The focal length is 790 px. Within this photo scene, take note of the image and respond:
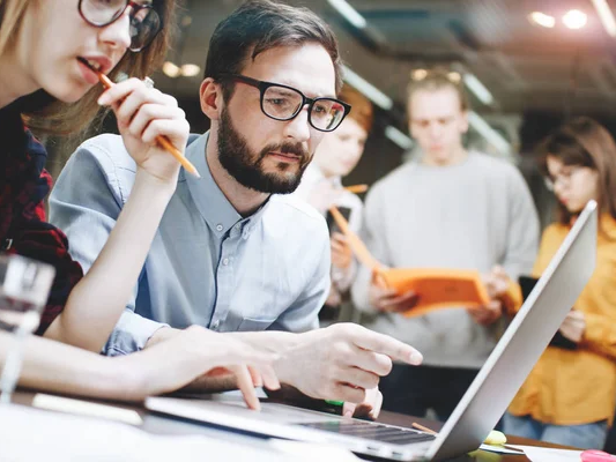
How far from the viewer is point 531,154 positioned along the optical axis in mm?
3225

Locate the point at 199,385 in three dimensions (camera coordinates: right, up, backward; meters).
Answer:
(-0.15, -0.22, -1.11)

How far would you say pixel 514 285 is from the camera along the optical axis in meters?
3.11

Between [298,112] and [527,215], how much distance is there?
191cm

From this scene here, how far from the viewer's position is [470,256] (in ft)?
10.4

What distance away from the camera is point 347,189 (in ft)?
10.9

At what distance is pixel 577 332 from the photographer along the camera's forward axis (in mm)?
2936

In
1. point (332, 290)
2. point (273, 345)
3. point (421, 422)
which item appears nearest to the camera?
point (273, 345)

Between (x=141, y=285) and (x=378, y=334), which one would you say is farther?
(x=141, y=285)

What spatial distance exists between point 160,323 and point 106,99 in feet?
1.33

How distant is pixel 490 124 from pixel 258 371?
8.09ft

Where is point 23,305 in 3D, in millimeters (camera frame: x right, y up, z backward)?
(-257, -67, -717)

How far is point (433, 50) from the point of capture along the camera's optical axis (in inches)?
134

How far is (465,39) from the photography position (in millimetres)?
3382

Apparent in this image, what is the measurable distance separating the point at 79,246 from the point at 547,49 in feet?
8.32

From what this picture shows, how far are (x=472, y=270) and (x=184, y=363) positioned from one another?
7.77ft

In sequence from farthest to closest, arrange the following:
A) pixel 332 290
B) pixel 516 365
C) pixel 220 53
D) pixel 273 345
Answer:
pixel 332 290 → pixel 220 53 → pixel 273 345 → pixel 516 365

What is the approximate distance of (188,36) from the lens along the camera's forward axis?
2.66m

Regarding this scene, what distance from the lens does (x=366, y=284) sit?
3.22 metres

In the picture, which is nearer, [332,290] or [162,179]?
[162,179]

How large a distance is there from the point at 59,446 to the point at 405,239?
9.09 ft

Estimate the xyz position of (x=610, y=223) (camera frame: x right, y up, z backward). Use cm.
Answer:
(113, 3, -296)
